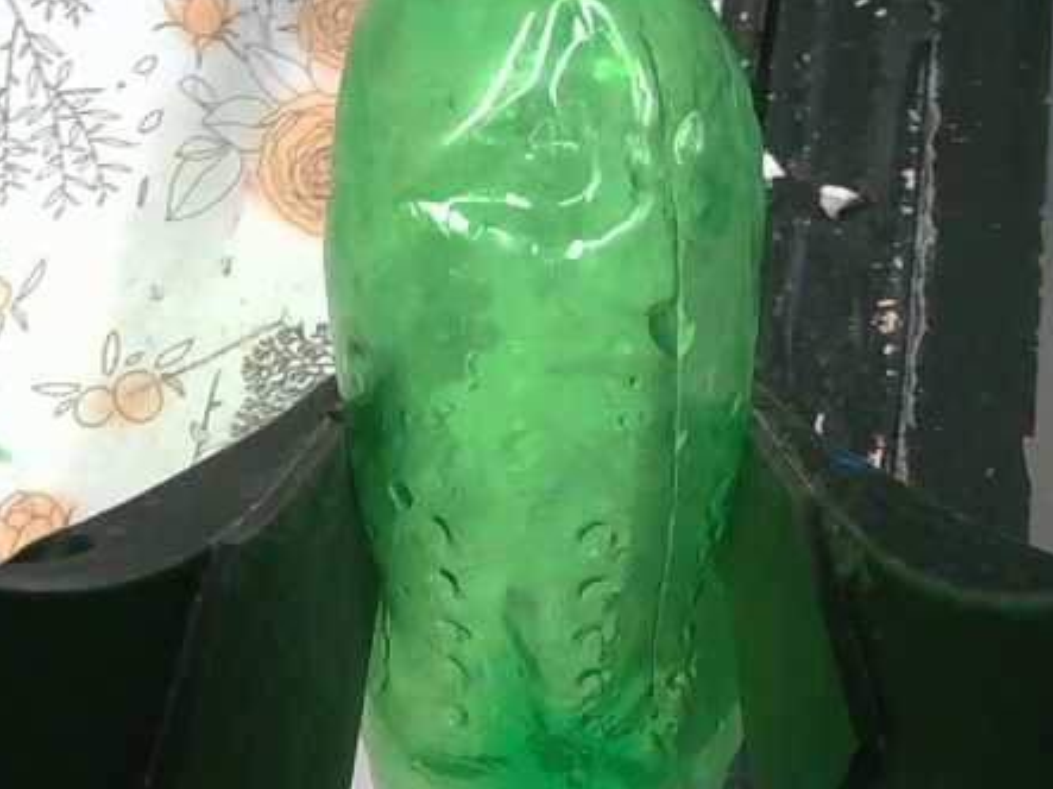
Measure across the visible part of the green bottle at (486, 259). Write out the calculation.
Actual size ≈ 5.0 cm
Edge pixels: (326, 259), (759, 259)
Size in the image = 759 - 326 = 433 px
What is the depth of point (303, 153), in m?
0.255
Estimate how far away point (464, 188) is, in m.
0.096
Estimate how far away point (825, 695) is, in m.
0.082
